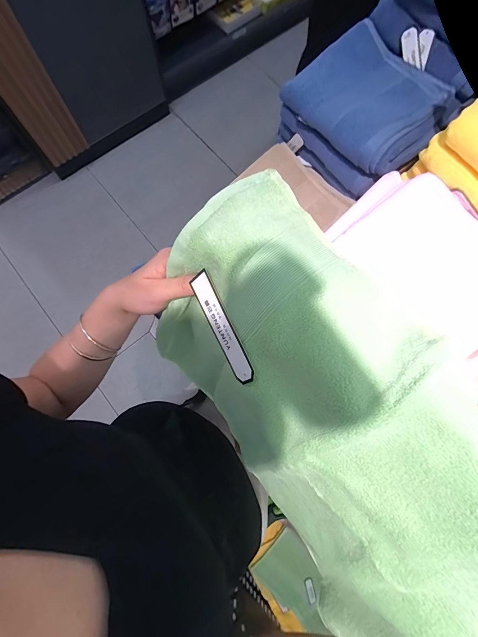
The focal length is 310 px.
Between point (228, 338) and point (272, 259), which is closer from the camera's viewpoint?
point (272, 259)

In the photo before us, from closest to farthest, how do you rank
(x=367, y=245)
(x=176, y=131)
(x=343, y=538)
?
(x=343, y=538) < (x=367, y=245) < (x=176, y=131)

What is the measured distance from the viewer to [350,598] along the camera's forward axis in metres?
0.303

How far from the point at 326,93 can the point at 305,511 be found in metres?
0.541

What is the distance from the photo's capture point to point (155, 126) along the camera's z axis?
1817 mm

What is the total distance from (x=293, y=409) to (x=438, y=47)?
0.584 m

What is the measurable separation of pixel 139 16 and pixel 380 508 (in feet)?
6.396

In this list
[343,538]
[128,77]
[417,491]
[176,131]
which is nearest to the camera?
[417,491]

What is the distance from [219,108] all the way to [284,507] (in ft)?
7.493

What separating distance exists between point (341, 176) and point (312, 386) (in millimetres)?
406

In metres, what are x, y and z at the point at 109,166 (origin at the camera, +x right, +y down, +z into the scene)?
(-0.735, -0.865, 1.784)

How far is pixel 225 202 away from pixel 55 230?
203.9 centimetres

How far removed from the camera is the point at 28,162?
165.9 cm

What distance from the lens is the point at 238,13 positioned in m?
1.834

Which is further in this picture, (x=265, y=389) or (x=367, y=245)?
(x=367, y=245)

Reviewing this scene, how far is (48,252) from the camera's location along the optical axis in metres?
1.956

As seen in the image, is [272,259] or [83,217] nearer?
[272,259]

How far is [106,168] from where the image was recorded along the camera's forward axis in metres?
1.787

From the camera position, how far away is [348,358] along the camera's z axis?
0.667ft

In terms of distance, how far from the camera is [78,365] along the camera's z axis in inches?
15.30

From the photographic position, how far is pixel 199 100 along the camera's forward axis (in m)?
1.925

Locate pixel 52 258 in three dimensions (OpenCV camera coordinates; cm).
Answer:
(-117.4, -37.9, 198.1)

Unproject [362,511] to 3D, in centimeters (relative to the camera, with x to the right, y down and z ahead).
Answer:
(9.3, 14.5, 23.7)
